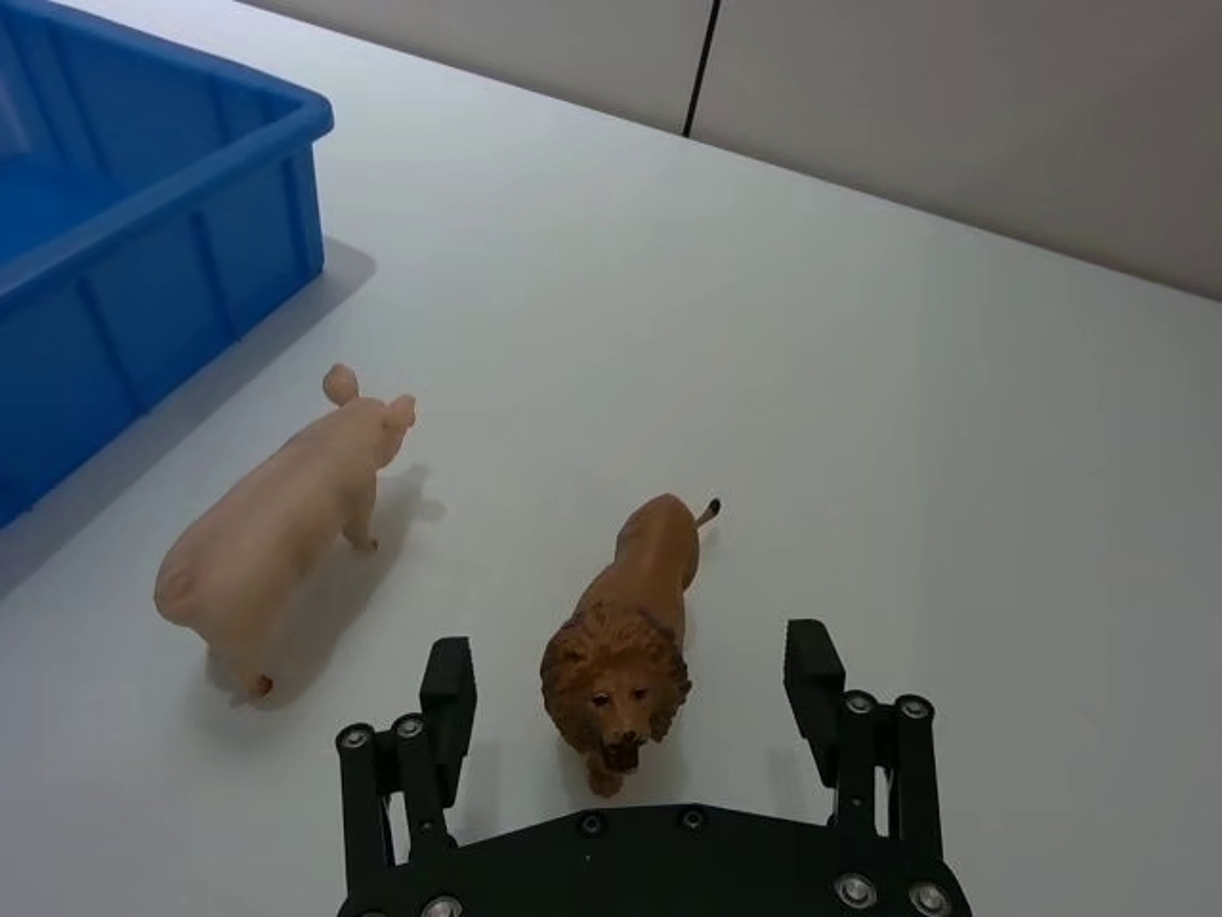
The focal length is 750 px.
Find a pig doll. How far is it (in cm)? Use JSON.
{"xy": [231, 572], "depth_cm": 17.1}
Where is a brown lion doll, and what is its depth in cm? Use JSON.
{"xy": [613, 669], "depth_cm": 15.8}
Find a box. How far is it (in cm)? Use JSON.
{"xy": [159, 199], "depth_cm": 22.3}
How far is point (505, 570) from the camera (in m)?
0.24
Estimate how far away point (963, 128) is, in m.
0.42
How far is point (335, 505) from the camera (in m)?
0.20
